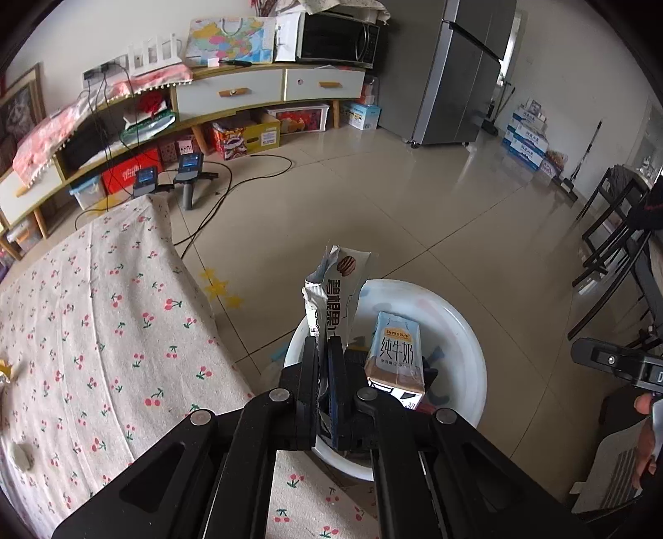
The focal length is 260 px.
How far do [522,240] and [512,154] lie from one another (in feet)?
5.981

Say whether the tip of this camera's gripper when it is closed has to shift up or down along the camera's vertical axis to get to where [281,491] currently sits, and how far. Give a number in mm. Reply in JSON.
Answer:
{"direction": "down", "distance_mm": 111}

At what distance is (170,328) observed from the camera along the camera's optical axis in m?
0.191

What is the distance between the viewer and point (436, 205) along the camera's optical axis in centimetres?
96.3

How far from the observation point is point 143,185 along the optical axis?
0.656 meters

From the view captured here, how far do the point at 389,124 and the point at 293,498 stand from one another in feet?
5.433

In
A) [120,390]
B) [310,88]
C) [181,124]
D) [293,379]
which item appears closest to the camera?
[293,379]

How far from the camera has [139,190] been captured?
65.0 centimetres

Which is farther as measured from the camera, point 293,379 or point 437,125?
point 437,125

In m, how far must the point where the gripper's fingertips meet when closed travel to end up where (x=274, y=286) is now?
0.484

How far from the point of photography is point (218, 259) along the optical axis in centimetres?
62.2

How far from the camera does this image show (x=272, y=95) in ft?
2.985

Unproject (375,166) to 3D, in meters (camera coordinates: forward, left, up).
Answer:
(1.081, -0.239, 0.526)

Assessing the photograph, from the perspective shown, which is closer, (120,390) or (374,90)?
(120,390)

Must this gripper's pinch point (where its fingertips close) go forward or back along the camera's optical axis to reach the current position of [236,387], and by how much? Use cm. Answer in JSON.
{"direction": "forward", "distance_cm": 4.3}

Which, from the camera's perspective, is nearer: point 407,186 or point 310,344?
point 310,344

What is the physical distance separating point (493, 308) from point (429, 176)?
0.760 metres

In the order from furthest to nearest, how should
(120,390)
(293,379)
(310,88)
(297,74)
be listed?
(310,88), (297,74), (120,390), (293,379)

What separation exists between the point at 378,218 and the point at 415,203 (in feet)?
0.730

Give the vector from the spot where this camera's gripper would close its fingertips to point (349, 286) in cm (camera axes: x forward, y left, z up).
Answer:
(0.1, -1.3, 3.1)

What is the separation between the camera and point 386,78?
3.593ft

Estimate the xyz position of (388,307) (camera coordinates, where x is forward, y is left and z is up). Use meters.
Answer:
(0.263, -0.068, -0.029)

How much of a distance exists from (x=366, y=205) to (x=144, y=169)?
822 mm

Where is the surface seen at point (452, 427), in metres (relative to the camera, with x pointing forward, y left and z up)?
(0.059, -0.038, -0.044)

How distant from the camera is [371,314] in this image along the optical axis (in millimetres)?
265

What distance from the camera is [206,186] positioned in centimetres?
82.2

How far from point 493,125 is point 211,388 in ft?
11.326
